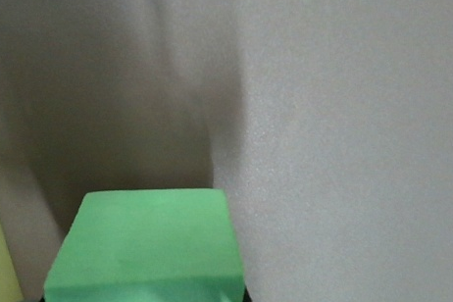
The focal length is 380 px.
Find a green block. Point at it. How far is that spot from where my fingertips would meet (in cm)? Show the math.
Where the fingertips would meet: at (152, 294), depth ≈ 16.4 cm
Green block: at (144, 283), depth ≈ 11.0 cm
Ahead = object depth - fingertip depth = 11.0 - 16.4 = -5.4 cm
Right of the fingertips ≈ 0.1 cm
Down from the fingertips ≈ -2.4 cm
Total distance = √(ahead² + right² + down²) = √((-5.4)² + 0.1² + (-2.4)²) = 5.9 cm
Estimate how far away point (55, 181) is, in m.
0.171
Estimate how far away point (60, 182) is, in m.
0.171
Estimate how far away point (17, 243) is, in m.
0.185
